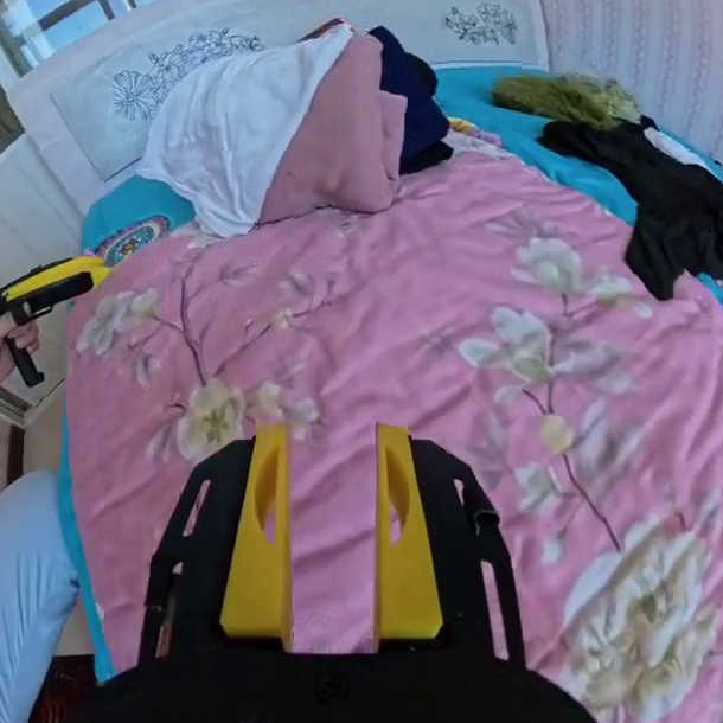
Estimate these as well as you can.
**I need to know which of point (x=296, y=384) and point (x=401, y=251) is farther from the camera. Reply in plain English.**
It's point (x=401, y=251).

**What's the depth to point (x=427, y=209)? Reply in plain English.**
Roughly 15.3 inches from the viewpoint.

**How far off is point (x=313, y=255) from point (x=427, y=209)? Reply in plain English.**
Around 6.0 inches.

